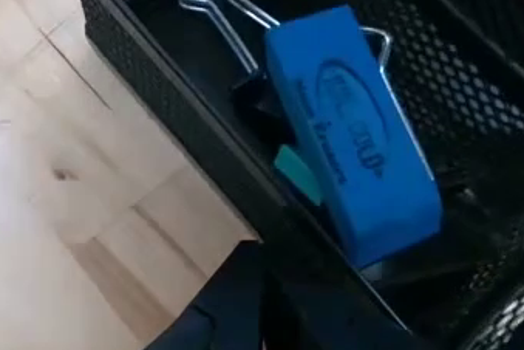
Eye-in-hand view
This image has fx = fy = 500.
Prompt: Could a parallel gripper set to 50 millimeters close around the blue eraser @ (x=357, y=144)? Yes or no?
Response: Yes

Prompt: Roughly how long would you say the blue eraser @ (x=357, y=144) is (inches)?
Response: Roughly 2.3 inches.

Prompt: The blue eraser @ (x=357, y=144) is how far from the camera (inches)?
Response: I'd estimate 4.3 inches.

